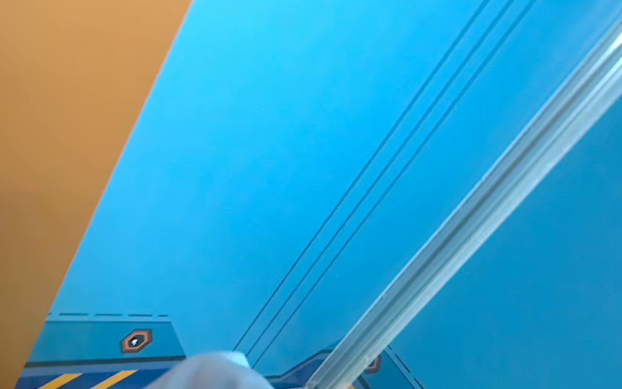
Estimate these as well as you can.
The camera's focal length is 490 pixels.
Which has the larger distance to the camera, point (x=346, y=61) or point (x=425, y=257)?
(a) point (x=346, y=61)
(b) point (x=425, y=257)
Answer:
(b) point (x=425, y=257)
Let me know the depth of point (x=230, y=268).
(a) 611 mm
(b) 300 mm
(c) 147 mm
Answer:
(a) 611 mm
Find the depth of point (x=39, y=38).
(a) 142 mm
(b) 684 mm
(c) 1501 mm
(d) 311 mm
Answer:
(d) 311 mm
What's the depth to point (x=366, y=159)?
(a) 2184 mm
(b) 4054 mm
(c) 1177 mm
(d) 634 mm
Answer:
(d) 634 mm
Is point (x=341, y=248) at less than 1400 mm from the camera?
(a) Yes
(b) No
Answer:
(a) Yes
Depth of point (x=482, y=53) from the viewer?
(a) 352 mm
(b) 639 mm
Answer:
(b) 639 mm
